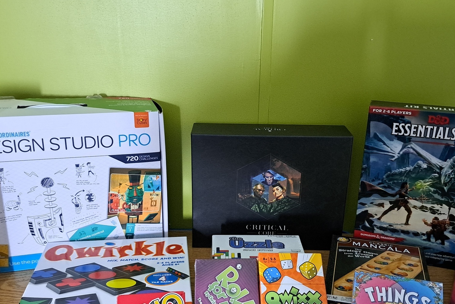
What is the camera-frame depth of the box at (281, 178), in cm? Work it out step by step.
Edges: (192, 186), (347, 186)
Real size across the view ≈ 32.3 cm
Apparent size = 347 - 192 = 155 px
Focal length ≈ 480 px
Depth = focal length * real size / apparent size = 480 * 32.3 / 155 = 100.0 cm
